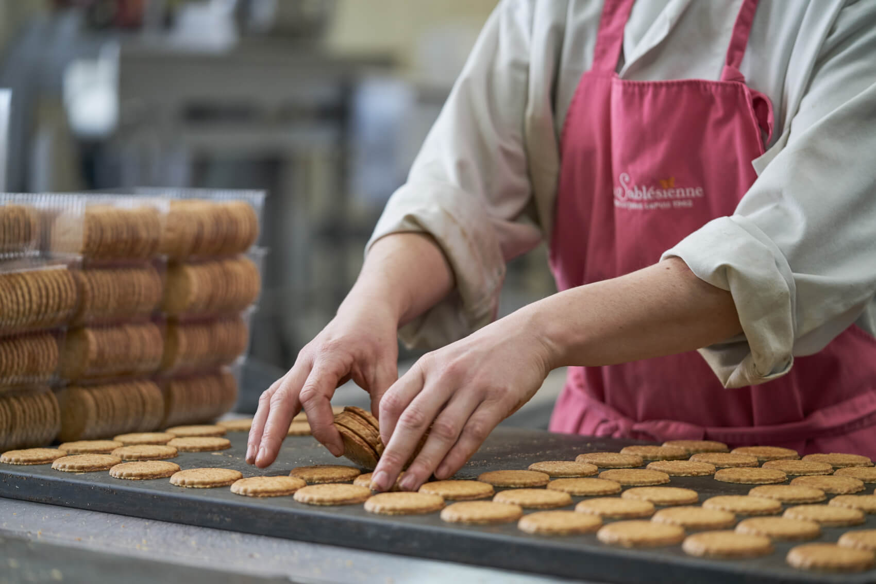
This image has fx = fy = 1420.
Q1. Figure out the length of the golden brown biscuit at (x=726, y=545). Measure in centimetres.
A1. ~6.0 cm.

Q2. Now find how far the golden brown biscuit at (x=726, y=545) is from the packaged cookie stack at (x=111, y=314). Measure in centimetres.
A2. ~64.6 cm.

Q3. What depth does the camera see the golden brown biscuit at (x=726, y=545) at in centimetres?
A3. ~93.8 cm.

